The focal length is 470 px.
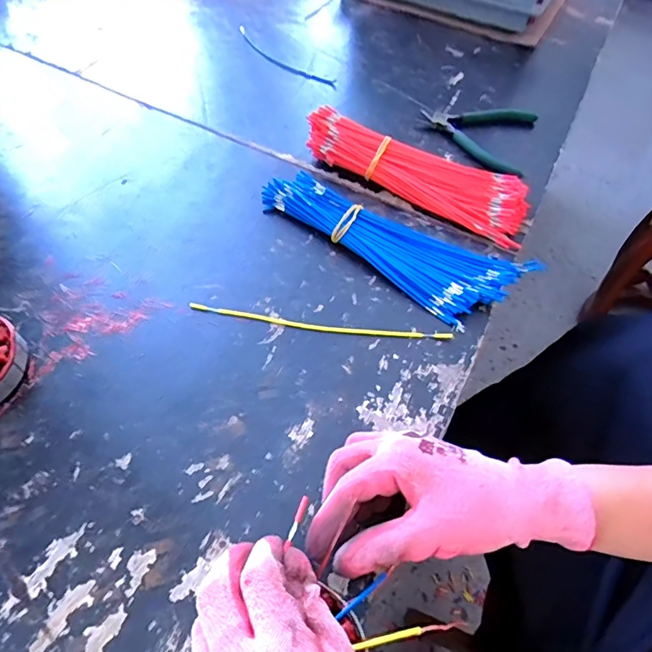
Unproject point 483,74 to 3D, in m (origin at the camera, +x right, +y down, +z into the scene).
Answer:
(0.226, -0.362, 0.680)

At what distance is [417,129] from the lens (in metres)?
0.590

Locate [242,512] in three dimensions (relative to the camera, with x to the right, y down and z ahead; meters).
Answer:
(-0.057, 0.127, 0.324)

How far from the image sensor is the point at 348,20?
0.765 meters

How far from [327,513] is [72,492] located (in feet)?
0.600

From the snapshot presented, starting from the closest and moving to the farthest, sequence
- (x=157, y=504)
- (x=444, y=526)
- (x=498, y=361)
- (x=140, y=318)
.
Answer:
(x=444, y=526), (x=157, y=504), (x=140, y=318), (x=498, y=361)

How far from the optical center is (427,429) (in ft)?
1.189

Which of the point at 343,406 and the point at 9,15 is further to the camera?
the point at 9,15

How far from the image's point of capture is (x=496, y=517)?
0.255 meters

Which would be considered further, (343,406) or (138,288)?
(138,288)

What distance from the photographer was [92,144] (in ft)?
1.771

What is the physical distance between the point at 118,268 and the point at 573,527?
0.412 metres

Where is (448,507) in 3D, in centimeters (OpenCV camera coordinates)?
(6.7, 9.9, 25.9)

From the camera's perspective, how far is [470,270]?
0.448m

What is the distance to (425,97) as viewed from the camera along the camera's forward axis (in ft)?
2.066

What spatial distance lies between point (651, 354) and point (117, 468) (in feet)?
1.443

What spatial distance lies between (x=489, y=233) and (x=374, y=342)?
180 mm

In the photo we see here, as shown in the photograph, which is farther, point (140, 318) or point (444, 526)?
point (140, 318)

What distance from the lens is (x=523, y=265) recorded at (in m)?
0.455

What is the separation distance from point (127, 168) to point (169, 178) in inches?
2.04

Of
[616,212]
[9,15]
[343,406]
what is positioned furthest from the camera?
[616,212]

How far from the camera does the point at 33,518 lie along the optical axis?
317 millimetres

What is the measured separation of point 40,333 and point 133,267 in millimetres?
97
